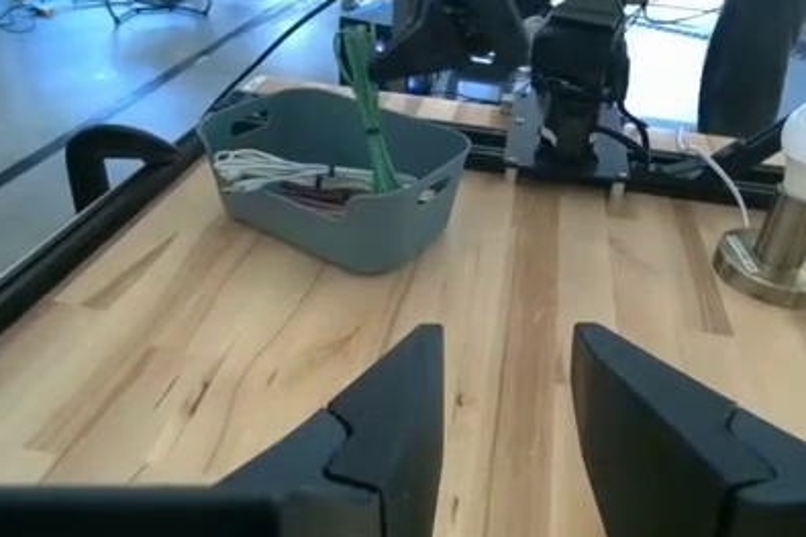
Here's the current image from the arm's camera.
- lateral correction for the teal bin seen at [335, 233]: Left
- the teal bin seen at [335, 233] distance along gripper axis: 14.6 in
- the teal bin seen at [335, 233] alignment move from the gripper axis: Left: 3.8 in, down: 4.2 in
